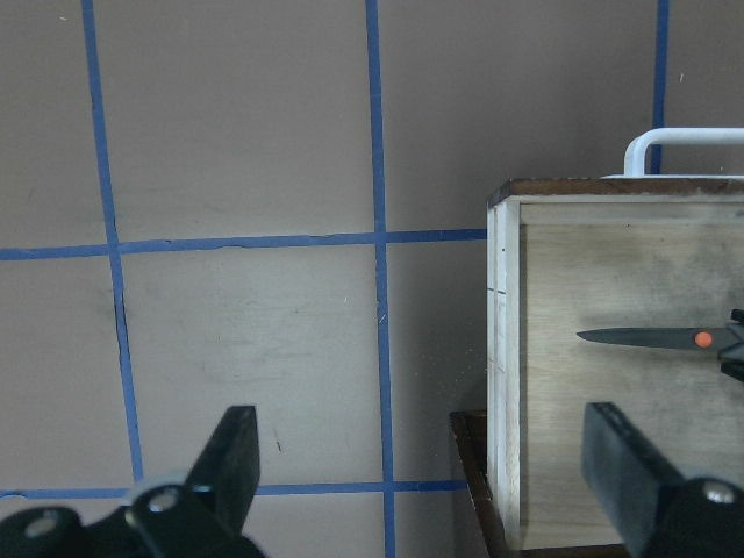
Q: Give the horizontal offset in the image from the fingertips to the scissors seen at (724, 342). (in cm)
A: right: 21.3 cm
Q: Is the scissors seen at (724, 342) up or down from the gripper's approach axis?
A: down
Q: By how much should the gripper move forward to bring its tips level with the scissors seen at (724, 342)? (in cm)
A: about 20.1 cm
